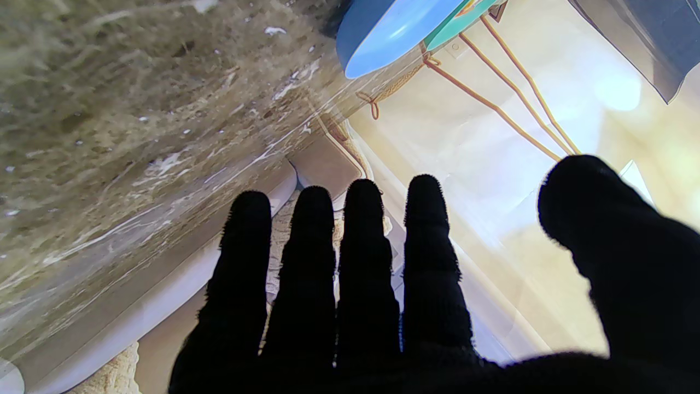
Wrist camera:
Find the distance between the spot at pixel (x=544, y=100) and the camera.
23.9 inches
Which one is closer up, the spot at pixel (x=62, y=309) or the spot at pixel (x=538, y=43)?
the spot at pixel (x=62, y=309)
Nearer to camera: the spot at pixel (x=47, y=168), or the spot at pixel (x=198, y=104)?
the spot at pixel (x=47, y=168)
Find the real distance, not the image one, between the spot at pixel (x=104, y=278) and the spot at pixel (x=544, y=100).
31.1 inches
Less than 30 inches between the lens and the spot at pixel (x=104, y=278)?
yes
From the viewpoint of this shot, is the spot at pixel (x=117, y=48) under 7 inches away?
yes
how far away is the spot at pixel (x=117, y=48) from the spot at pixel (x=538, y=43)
30.8 inches
